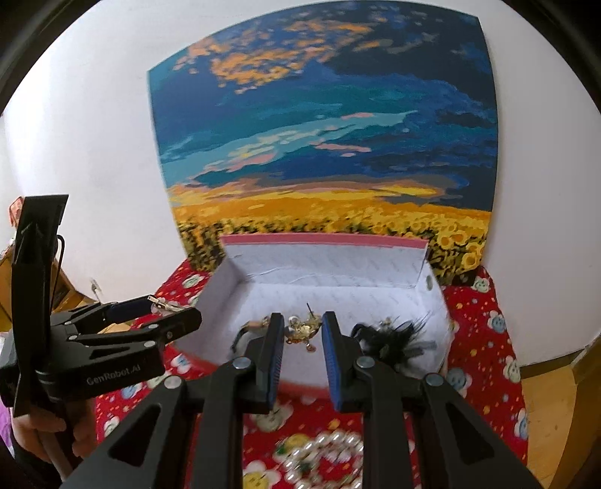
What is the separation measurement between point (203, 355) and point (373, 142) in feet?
1.085

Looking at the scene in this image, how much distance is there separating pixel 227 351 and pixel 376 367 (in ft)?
0.765

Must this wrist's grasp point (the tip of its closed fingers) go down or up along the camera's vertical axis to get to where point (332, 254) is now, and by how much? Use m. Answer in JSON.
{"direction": "up", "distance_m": 0.045}

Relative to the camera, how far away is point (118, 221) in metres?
0.496

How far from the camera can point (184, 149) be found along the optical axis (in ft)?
0.951

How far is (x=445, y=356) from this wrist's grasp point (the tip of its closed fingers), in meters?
0.138

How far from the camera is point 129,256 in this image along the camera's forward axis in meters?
0.578

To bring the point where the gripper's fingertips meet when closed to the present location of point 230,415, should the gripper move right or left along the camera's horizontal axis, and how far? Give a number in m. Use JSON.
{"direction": "left", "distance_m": 0.021}

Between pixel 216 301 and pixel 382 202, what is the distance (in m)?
0.260

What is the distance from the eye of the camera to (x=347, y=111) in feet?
0.711

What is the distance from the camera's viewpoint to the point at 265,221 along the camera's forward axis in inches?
12.66

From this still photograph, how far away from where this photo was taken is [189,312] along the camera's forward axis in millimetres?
160

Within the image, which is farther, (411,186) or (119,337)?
(411,186)

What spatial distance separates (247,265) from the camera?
1.124ft

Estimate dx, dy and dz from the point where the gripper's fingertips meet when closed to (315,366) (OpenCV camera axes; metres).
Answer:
(0.014, 0.078, 0.103)

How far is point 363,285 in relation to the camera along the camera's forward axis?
31.6cm

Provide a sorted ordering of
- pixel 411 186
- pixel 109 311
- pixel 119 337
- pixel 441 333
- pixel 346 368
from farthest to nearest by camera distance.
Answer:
pixel 411 186
pixel 441 333
pixel 109 311
pixel 119 337
pixel 346 368

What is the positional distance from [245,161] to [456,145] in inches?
10.54

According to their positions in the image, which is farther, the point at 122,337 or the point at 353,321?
the point at 353,321

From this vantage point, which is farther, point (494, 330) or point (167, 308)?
point (494, 330)

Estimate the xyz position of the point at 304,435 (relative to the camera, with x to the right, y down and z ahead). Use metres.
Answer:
(0.003, 0.165, 0.174)

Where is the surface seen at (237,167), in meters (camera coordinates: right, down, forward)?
(-0.086, -0.127, 0.288)

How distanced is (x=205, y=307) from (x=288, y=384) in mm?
165

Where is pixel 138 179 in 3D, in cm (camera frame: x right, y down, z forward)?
(-35.9, -17.9, 39.1)

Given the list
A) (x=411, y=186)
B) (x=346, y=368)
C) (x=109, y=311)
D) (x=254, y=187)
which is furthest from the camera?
(x=254, y=187)

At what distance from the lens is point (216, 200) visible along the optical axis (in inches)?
12.72

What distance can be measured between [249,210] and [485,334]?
363mm
